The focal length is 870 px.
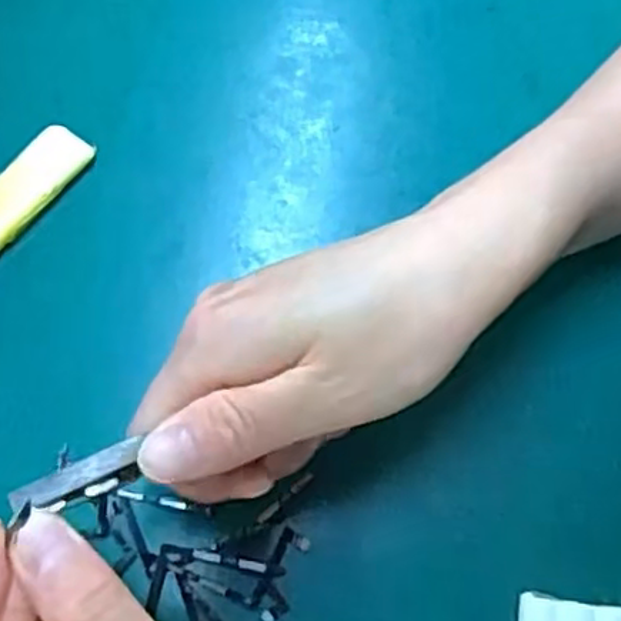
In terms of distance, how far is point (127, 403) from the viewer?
0.335 m

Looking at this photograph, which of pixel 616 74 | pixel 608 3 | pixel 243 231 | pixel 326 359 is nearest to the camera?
pixel 326 359

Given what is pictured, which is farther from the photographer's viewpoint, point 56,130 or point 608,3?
point 608,3

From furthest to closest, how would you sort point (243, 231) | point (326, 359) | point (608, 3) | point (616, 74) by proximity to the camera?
point (608, 3), point (243, 231), point (616, 74), point (326, 359)

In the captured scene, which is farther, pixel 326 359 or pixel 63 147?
pixel 63 147

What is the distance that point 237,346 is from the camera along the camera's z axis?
24.5 cm

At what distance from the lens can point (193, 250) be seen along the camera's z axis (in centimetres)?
35.5

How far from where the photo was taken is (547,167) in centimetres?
28.0

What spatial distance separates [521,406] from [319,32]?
0.612 feet

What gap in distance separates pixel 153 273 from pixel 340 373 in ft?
0.429

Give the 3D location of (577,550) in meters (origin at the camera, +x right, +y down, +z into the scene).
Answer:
(0.090, 0.080, 0.326)

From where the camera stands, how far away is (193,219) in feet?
1.181

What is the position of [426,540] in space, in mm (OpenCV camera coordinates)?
(39, 80, 328)

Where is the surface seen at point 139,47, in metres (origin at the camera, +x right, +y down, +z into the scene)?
(-0.080, -0.124, 0.394)

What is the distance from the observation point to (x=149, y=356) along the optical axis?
13.37 inches

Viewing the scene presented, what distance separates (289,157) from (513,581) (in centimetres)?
18.2

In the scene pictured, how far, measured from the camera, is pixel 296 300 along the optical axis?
25.0 centimetres

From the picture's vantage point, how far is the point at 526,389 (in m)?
0.344

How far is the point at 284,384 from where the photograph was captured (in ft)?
0.802

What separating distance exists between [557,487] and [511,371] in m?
0.043

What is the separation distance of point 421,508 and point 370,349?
0.105 m

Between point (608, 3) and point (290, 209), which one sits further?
point (608, 3)

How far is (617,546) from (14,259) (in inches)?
9.69
